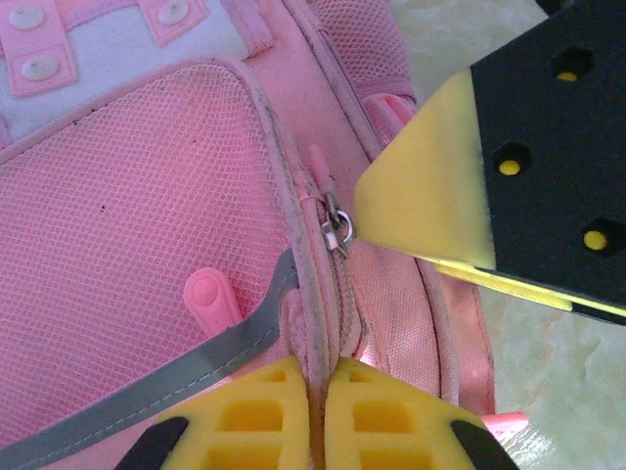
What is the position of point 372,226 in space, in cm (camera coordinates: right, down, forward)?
(1.4, -0.2, 9.2)

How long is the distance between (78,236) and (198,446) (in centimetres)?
9.9

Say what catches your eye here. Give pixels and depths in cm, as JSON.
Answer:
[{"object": "backpack", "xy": [127, 225], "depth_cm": 12.5}, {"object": "slider", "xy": [337, 233], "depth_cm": 9.4}]

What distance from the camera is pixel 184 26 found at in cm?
15.1

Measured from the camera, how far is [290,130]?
134 millimetres

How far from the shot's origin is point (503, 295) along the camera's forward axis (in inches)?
9.27

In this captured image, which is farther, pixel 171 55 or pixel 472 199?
pixel 171 55

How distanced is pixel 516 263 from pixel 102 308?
120 millimetres

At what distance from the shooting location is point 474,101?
0.068 metres

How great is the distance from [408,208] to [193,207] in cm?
7.1

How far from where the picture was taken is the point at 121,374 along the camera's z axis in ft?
0.390

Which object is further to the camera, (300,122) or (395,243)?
(300,122)

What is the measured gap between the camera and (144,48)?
5.98 inches

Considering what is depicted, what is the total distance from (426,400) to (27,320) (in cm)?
13.0

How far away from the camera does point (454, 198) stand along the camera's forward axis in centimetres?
6.9

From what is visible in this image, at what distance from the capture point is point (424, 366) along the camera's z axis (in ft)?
0.391

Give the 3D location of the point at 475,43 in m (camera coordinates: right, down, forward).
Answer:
(0.122, -0.144, 0.286)

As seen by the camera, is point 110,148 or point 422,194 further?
point 110,148
